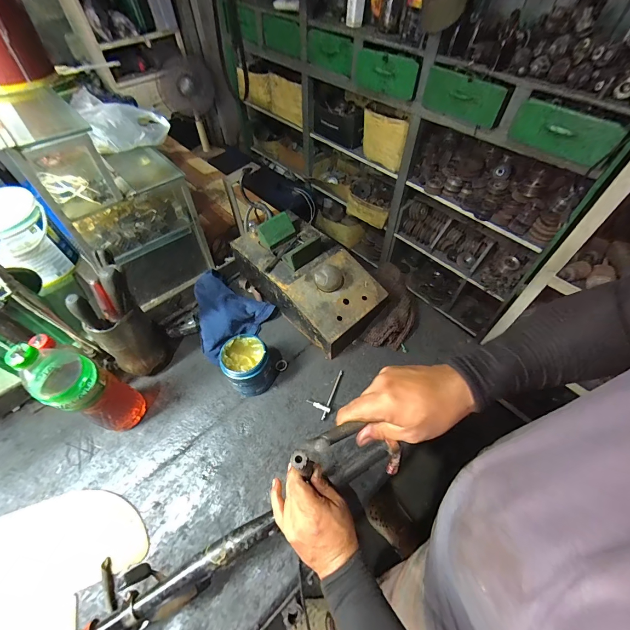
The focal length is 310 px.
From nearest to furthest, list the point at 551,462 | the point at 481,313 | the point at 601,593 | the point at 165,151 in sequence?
the point at 601,593 → the point at 551,462 → the point at 165,151 → the point at 481,313

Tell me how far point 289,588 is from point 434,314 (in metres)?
0.591

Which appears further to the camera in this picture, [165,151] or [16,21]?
[165,151]

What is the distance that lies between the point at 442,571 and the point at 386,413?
314 millimetres

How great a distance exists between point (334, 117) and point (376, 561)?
6.203 feet

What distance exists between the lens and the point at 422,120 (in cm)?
113.9

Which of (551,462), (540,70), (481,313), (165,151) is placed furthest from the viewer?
(481,313)

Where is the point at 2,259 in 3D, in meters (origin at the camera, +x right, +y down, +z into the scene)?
(-0.802, -0.141, 0.794)

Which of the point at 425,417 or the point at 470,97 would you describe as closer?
the point at 425,417

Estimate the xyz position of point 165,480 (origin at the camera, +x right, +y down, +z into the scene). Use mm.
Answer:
(-267, 295, 551)

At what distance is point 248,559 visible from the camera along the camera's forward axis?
0.486 meters

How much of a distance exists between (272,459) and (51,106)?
0.799 m

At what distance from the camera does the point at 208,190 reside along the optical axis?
1.049 m

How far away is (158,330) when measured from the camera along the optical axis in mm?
682

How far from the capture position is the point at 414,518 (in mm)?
1111

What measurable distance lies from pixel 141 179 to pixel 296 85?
45.43 inches

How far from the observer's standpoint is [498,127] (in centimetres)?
94.4

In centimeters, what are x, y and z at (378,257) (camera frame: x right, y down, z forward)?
(37.8, -34.2, 184.8)

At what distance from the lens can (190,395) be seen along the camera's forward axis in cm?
64.2

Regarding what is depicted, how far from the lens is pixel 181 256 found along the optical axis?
735 millimetres

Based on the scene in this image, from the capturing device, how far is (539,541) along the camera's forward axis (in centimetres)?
26.3

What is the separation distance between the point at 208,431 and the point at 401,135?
4.169ft

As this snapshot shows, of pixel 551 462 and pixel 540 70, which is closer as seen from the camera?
pixel 551 462
